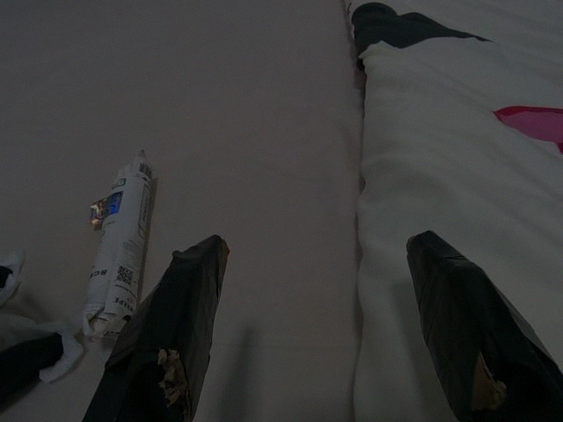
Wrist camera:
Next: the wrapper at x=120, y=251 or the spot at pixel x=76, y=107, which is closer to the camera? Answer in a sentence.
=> Between the wrapper at x=120, y=251 and the spot at pixel x=76, y=107, the one that comes first in depth is the wrapper at x=120, y=251.
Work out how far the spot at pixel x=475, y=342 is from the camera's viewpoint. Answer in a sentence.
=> The spot at pixel x=475, y=342 lies at roughly 6.9 cm from the camera.
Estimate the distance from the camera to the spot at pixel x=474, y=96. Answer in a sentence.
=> Along the camera's viewing axis, the spot at pixel x=474, y=96 is 22.7 cm out.
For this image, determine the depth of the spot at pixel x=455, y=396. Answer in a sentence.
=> The picture puts the spot at pixel x=455, y=396 at a depth of 7.5 cm.
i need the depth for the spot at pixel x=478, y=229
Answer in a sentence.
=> The camera is separated from the spot at pixel x=478, y=229 by 14.3 cm.
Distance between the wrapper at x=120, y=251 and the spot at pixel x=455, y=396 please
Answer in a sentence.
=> The wrapper at x=120, y=251 and the spot at pixel x=455, y=396 sit about 18.3 cm from each other.
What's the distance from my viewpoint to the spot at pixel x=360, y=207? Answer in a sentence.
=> The camera sees the spot at pixel x=360, y=207 at a depth of 20.9 cm.
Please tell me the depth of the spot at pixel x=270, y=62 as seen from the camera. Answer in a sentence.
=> Looking through the camera, the spot at pixel x=270, y=62 is about 40.1 cm away.
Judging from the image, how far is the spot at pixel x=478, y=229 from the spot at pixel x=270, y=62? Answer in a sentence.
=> The estimated distance from the spot at pixel x=270, y=62 to the spot at pixel x=478, y=229 is 32.1 cm.
